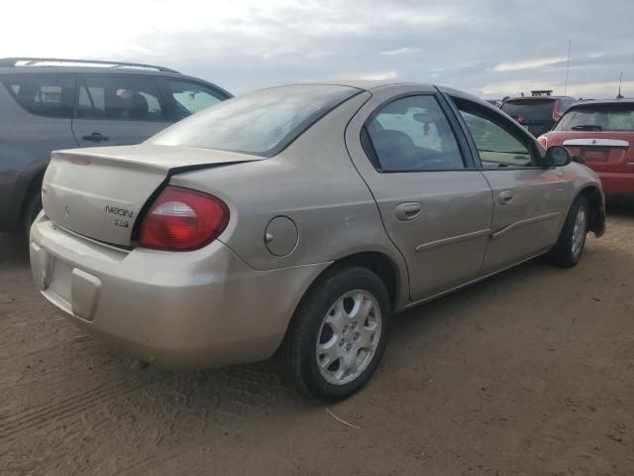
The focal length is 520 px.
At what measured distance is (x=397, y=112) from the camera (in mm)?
2932

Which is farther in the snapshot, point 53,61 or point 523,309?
point 53,61

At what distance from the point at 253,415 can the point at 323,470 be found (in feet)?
1.61

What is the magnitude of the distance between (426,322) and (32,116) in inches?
144

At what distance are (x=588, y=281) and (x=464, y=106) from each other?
6.39 feet

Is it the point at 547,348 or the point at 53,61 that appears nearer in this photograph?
the point at 547,348

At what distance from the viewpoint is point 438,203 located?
2.85 meters

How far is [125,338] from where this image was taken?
205 cm

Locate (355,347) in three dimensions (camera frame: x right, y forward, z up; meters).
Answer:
(0.19, 2.54, -0.54)

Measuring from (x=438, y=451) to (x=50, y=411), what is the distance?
1.76m

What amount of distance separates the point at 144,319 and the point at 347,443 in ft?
3.27

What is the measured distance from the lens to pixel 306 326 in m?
2.25

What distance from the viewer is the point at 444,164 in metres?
3.07

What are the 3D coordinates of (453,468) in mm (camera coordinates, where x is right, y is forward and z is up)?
(543, 2066, -918)

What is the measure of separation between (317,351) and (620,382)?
1.63 metres

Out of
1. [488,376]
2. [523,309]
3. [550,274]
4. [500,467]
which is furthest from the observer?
[550,274]

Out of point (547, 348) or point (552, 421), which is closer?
point (552, 421)

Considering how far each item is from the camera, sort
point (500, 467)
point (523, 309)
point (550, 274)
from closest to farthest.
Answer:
point (500, 467) < point (523, 309) < point (550, 274)

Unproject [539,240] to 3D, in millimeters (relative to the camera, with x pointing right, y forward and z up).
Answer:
(1708, 3980, -19)

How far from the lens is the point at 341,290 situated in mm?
2357

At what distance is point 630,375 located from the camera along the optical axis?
9.08ft

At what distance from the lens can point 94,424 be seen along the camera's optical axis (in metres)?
2.30

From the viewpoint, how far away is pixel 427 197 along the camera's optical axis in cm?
280
